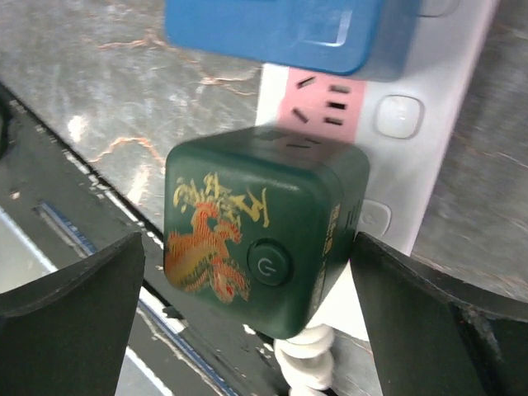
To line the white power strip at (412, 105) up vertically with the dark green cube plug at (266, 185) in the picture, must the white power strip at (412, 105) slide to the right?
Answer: no
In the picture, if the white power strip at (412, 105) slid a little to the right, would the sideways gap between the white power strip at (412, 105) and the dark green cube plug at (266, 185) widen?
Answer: yes
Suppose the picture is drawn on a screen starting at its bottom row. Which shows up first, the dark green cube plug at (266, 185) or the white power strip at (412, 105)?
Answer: the dark green cube plug
